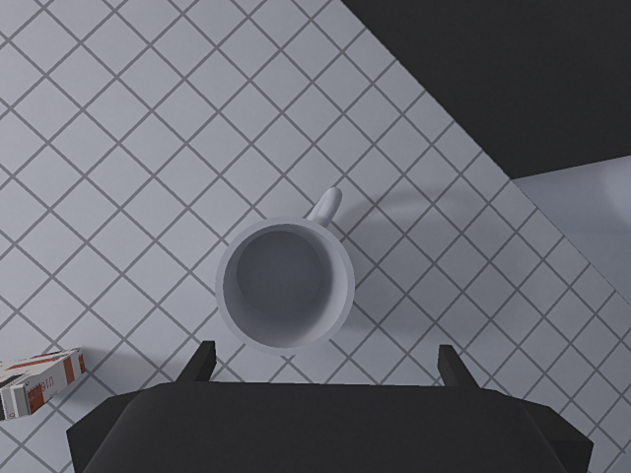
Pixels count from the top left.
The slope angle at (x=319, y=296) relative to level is 85°.
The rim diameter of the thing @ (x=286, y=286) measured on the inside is 76 millimeters.
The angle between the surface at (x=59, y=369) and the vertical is 0°.
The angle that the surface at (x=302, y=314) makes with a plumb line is 4°.
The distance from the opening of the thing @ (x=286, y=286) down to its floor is 81 millimeters.
